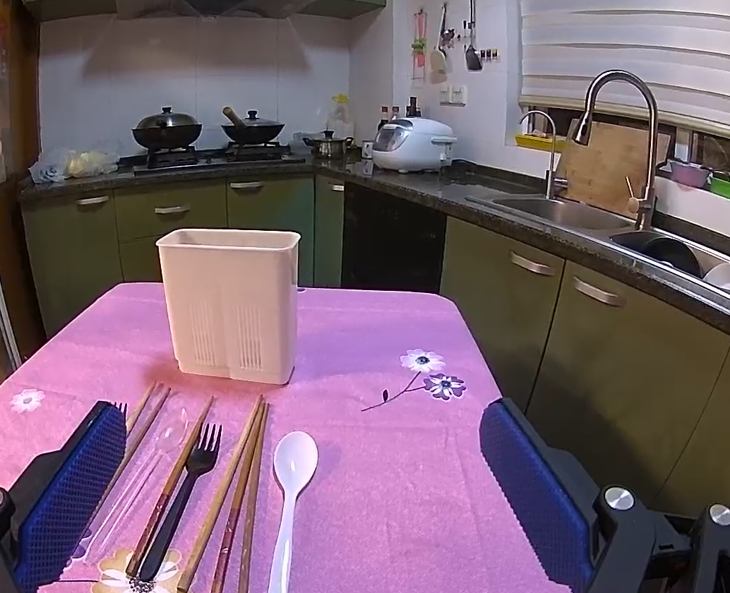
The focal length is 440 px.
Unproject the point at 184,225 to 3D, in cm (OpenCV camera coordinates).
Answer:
(-73.2, -29.2, 165.5)

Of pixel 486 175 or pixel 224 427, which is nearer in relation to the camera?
pixel 224 427

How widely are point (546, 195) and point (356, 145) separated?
1299 millimetres

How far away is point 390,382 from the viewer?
48.6cm

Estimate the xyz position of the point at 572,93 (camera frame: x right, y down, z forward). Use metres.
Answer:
(0.789, -0.724, 1.346)

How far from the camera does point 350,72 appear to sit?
2315mm

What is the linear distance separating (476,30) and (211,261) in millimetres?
1730

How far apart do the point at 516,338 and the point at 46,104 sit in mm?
2240

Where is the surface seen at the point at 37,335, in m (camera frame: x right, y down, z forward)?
(-1.371, 0.177, 1.457)

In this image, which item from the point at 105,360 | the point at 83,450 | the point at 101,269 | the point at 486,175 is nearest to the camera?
the point at 83,450

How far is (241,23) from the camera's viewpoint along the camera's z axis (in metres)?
1.920

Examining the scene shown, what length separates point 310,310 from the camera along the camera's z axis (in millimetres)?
650

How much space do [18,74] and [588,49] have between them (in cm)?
233.9

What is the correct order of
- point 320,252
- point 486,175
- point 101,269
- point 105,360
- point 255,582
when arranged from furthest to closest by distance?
point 320,252 → point 486,175 → point 101,269 → point 105,360 → point 255,582

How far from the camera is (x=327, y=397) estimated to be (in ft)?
1.490

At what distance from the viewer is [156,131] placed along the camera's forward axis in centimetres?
158.0

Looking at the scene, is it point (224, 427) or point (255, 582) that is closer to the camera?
point (255, 582)

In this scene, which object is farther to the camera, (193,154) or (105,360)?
(193,154)

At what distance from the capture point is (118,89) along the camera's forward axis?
172.5cm

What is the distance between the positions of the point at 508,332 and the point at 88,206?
1534 millimetres

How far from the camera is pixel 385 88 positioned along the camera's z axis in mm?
2066

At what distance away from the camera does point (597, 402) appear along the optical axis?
803 mm

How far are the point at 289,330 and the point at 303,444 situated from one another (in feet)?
0.416
